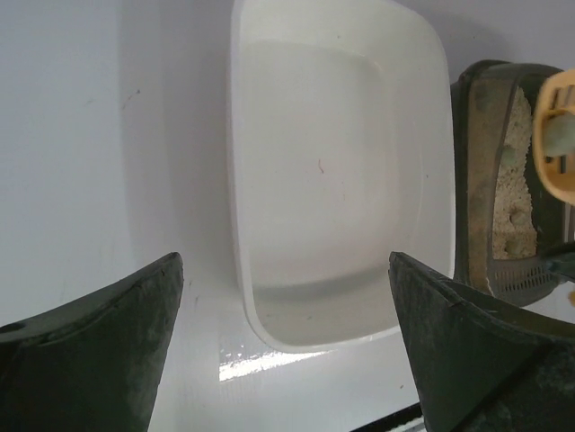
The photo places the spot at pixel (314, 54) at a depth of 415 millimetres.
Ranking the spot at pixel (411, 418) and the spot at pixel (46, 209) by depth, the farther comes out as the spot at pixel (411, 418).
The z-distance from the camera to the spot at pixel (458, 95) is 463 millimetres.
The distance between the lens and the spot at pixel (77, 282) is 306 millimetres.
Looking at the spot at pixel (442, 285) and the spot at pixel (71, 116), the camera sits closer to the spot at pixel (442, 285).
